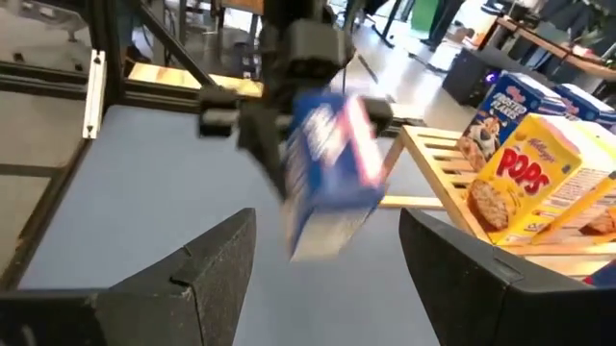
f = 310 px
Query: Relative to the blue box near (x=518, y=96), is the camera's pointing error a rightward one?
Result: no
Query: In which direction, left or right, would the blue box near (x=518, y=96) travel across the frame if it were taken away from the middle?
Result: right
